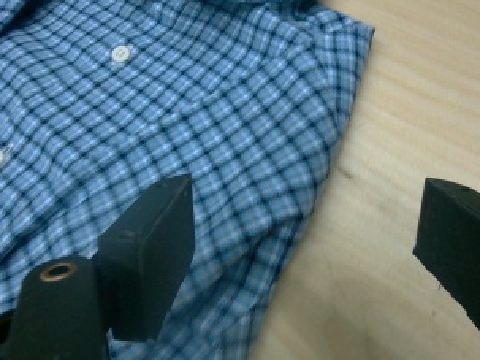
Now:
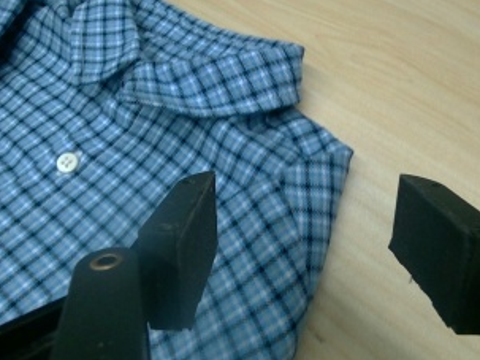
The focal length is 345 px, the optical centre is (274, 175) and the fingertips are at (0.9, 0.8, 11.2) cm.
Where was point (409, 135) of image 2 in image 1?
[426, 22]
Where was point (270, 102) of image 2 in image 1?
out of view
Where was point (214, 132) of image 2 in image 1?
[250, 18]
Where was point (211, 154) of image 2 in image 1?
[248, 38]
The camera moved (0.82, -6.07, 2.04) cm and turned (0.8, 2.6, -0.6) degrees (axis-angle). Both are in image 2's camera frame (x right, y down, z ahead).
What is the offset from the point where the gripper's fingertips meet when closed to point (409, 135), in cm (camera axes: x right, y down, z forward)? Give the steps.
In image 1: (426, 22)
Lens distortion: small
Without the rotation = (426, 22) rotated by (-0.8, -2.6, 0.6) degrees = (408, 32)
Shift in y = 32 - 135 = -103 px
Pixels from centre = 32 - 175 = -143 px
Depth = (focal length * move down - pixels from centre * move ahead) / shift = (345 * (-6.07) - (-143) * 2.04) / (-103) = (-2094.15 - (-291.72)) / (-103) = -1802.43 / (-103) = 17.5 cm
Right of the camera = (x - centre x) * depth / focal length = (409 - 274) * 17.5 / 345 = 6.8 cm
Down from the camera = (y - centre y) * depth / focal length = (135 - 175) * 17.5 / 345 = -2.0 cm
Offset = (right, down, depth) - fingertips = (6.8, -2.0, 17.5) - (0.9, 0.8, 11.2) = (5.9, -2.8, 6.3) cm
If I closed now, would that point be between the fingertips? no
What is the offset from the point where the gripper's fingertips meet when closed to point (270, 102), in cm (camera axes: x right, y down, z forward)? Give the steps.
In image 1: out of view, so can't triangulate
Depth by eye: about 16.1 cm
Right of the camera = (x - centre x) * depth / focal length = (270 - 274) * 16.1 / 345 = -0.2 cm
Down from the camera = (y - centre y) * depth / focal length = (102 - 175) * 16.1 / 345 = -3.4 cm
Offset = (right, down, depth) - fingertips = (-0.2, -3.4, 16.1) - (0.9, 0.8, 11.2) = (-1.1, -4.2, 4.9) cm
If I closed now, would that point be between the fingertips? no
